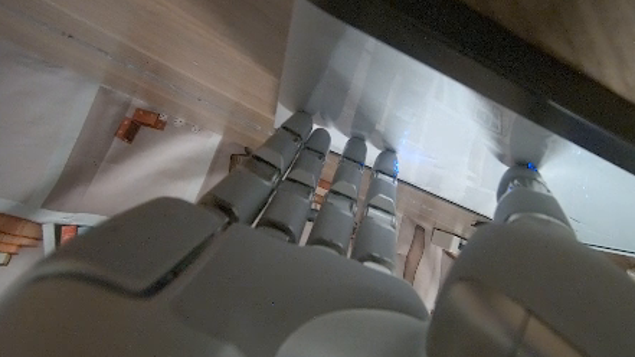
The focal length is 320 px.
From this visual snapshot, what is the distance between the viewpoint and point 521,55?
0.094 m

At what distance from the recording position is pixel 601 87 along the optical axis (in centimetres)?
9.9

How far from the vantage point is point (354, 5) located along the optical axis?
0.088 metres

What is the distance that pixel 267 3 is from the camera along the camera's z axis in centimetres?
14.3

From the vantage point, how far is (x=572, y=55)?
0.094m

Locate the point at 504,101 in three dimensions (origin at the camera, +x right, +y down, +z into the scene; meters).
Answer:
(0.062, -0.024, 0.099)

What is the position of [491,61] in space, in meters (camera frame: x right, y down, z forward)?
(0.054, -0.033, 0.092)

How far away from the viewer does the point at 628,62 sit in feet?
0.291

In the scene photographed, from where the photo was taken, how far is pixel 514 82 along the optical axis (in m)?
0.093

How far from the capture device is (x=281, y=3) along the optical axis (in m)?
0.137

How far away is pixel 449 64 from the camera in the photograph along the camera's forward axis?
0.312ft
